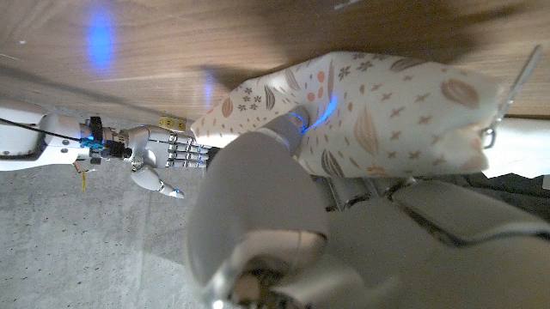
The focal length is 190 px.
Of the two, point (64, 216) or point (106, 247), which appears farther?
point (106, 247)

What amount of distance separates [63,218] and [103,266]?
0.231 metres

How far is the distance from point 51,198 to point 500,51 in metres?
0.924

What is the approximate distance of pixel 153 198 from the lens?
84.4 cm

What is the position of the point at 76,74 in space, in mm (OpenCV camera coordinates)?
(-275, -114, 262)

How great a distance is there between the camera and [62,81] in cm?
30.5

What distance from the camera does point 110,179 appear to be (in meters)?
0.687

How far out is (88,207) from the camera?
2.114 ft

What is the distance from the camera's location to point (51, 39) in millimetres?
167

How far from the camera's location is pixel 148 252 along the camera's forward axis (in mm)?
863

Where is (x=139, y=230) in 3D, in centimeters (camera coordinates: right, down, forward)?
(-57.9, 26.0, 81.0)

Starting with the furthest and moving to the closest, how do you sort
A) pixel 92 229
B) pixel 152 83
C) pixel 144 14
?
pixel 92 229
pixel 152 83
pixel 144 14

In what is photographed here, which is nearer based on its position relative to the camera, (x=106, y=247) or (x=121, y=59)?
(x=121, y=59)

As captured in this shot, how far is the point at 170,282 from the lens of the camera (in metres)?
1.006

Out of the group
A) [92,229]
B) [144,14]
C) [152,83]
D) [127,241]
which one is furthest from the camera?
[127,241]

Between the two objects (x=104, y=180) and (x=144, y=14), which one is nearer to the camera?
(x=144, y=14)

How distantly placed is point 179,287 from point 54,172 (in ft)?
2.610

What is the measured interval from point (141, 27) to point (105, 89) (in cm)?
28.5

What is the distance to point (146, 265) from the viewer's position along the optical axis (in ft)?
2.841

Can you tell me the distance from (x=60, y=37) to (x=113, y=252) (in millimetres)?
835

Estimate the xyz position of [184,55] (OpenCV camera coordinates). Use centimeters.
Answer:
(-7.7, -8.4, 16.1)

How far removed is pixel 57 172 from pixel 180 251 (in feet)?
2.074

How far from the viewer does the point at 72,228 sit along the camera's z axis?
61.5cm
